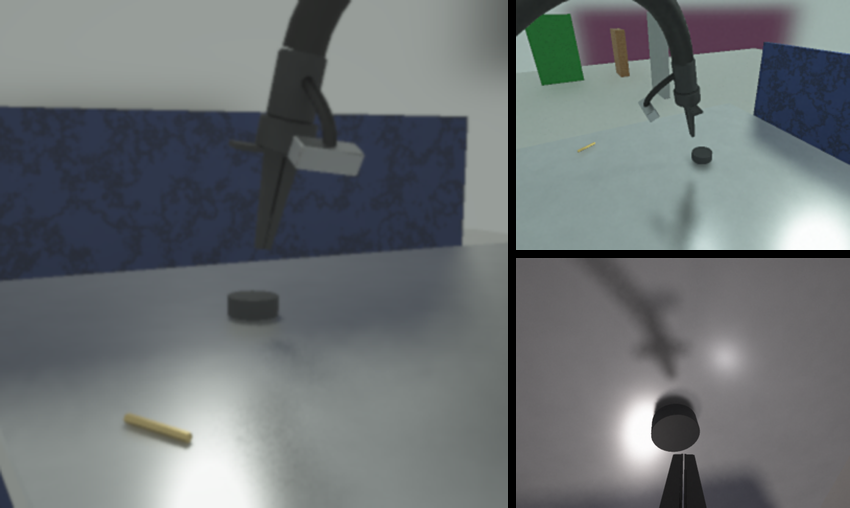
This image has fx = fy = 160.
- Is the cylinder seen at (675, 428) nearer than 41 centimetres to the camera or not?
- yep
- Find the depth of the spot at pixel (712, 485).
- 28.6 centimetres
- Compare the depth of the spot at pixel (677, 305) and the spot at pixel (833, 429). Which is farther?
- the spot at pixel (833, 429)
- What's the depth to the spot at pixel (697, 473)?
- 10.9 centimetres
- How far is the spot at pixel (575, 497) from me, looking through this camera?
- 25.7 centimetres
